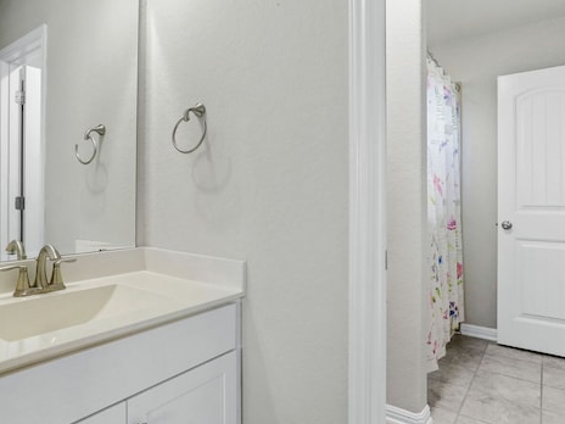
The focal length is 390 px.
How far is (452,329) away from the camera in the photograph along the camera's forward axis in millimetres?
2879

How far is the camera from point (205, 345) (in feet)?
3.82

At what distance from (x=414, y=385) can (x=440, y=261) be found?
92 centimetres

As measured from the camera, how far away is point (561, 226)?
9.02 feet

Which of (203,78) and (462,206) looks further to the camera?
(462,206)

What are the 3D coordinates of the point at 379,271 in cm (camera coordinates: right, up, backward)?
(27, -17, -113)

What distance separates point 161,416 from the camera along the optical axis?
103 centimetres

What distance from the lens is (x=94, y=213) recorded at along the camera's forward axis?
1.48 meters

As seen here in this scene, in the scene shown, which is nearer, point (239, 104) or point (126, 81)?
point (239, 104)

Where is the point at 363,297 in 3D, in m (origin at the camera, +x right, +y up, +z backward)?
(0.22, -0.24, -1.10)

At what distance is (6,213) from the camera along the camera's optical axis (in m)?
1.25

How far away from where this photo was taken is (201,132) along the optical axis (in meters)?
1.41

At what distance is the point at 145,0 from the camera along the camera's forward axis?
1598 mm

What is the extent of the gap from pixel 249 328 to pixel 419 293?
0.90 meters

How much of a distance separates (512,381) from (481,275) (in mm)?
1003

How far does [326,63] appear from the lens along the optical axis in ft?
3.75

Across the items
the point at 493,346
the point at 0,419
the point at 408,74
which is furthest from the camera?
the point at 493,346

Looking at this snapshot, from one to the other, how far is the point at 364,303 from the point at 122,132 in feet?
3.72

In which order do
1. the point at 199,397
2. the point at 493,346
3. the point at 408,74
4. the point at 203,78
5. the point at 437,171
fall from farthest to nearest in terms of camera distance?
the point at 493,346 → the point at 437,171 → the point at 408,74 → the point at 203,78 → the point at 199,397

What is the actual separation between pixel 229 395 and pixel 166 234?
64 cm

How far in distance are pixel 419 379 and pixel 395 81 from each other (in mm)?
1393

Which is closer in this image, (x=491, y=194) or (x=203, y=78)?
(x=203, y=78)

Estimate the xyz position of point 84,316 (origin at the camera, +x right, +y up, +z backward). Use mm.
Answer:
(-652, -342, -1267)
